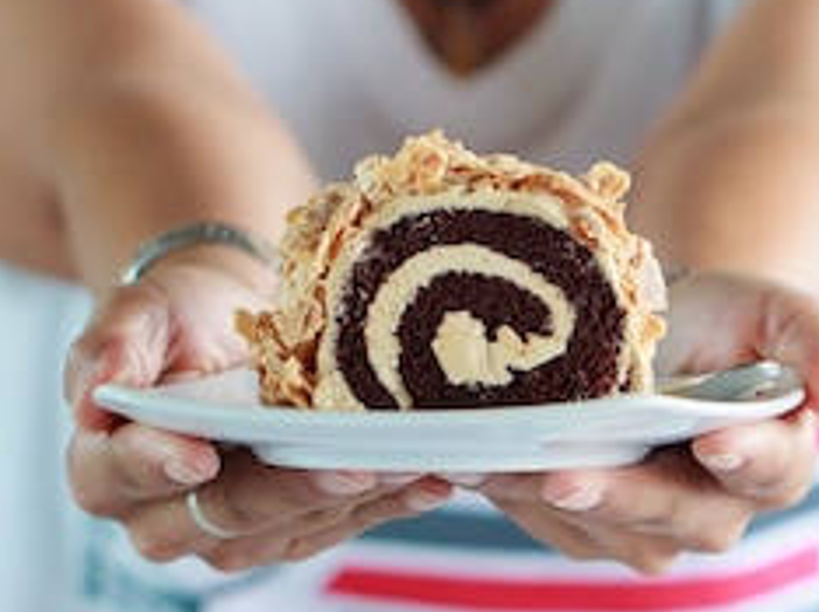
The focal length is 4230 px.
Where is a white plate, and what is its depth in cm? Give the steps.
Position in the image: (439, 435)
Endpoints: (96, 393), (803, 400)
Apparent span = √((803 - 96)² + (400 - 393)²) = 707 px
Real span ≈ 16.0 cm
Depth = focal length × real span / apparent span = 4230 × 16.0 / 707 = 95.7 cm
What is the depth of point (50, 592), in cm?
148.1
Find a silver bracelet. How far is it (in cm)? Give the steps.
Position in the image: (194, 239)
Endpoints: (127, 264), (257, 239)
Apparent span = √((257 - 127)² + (264 - 239)²) = 132 px
Real span ≈ 3.6 cm
Depth = focal length × real span / apparent span = 4230 × 3.6 / 132 = 115.4 cm
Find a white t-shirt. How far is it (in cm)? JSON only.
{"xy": [453, 603], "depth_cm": 139.1}
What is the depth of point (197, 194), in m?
1.180
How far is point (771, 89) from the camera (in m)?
1.248
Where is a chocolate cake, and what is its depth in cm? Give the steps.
Position in the image: (460, 288)
Endpoints: (243, 312), (656, 271)
Apparent span = √((656 - 243)² + (312 - 271)²) = 415 px
Real span ≈ 10.5 cm
Depth = focal length × real span / apparent span = 4230 × 10.5 / 415 = 107.0 cm
